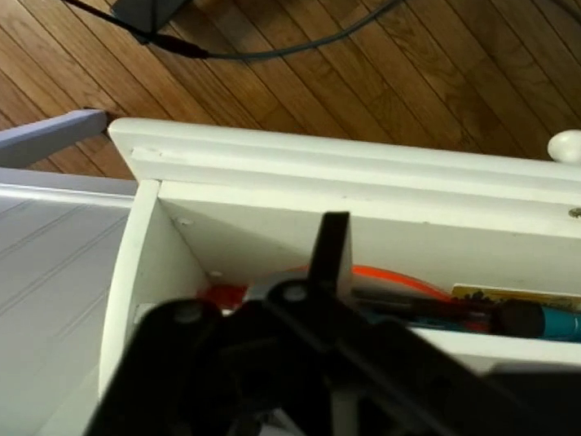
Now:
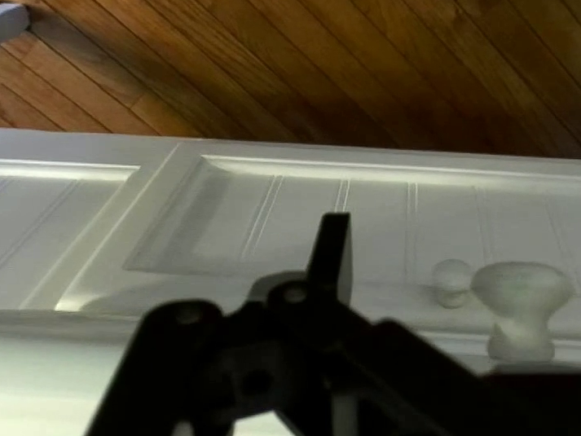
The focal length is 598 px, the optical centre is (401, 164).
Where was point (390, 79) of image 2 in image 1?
hidden
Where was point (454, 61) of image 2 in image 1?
hidden
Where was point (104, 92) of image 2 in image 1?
hidden
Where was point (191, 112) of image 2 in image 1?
hidden
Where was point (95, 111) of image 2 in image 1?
hidden
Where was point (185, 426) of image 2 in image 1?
on the gripper
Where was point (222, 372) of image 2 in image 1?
on the gripper
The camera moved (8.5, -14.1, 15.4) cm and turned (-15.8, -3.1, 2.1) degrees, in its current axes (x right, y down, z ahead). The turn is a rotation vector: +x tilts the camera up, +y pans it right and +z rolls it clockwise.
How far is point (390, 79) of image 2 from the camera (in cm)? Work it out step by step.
Same point in image 1: hidden, so can't triangulate
Depth ≈ 101.7 cm
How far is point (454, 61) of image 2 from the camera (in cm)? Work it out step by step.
Same point in image 1: hidden, so can't triangulate
Depth ≈ 100.4 cm
